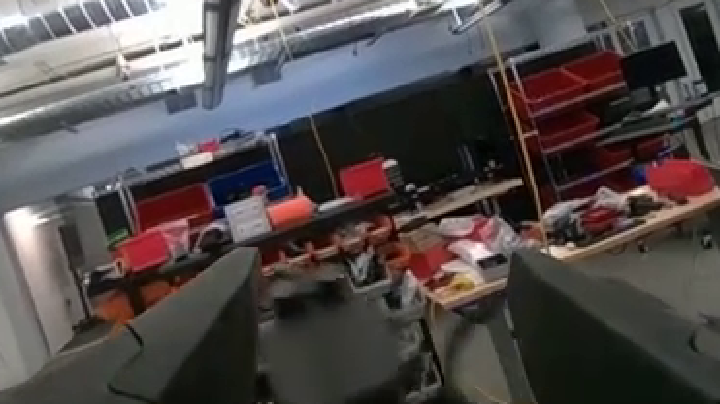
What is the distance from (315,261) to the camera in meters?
2.28

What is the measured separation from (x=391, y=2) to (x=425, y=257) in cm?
293.7

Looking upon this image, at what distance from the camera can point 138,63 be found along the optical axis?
469.6cm

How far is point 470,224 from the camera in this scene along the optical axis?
285.6cm

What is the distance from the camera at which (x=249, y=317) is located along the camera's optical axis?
0.09 meters

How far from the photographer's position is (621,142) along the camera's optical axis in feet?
15.50

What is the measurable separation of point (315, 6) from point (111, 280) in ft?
10.26

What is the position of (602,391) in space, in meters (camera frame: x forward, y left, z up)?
(0.080, -0.030, -0.023)

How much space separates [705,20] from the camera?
17.652 feet

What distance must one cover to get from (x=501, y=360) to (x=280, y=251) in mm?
1131

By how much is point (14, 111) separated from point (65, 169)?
2.125 feet

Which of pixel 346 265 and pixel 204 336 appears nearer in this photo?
pixel 204 336

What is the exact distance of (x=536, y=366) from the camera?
9.7 cm

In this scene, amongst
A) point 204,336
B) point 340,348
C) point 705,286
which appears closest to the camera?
point 204,336

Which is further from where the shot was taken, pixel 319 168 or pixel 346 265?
pixel 319 168

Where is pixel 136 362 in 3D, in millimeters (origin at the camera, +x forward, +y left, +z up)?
(65, 23, -17)

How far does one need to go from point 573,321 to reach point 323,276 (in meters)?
0.25

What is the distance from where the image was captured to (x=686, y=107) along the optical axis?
442.9cm

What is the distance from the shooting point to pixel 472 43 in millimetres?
5382

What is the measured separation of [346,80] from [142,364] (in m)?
5.28

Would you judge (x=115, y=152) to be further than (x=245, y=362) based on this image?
Yes

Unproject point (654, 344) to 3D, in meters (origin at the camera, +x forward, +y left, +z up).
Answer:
(0.072, -0.033, -0.016)

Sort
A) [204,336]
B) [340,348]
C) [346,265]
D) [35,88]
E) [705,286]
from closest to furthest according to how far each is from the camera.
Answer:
[204,336] → [340,348] → [346,265] → [705,286] → [35,88]
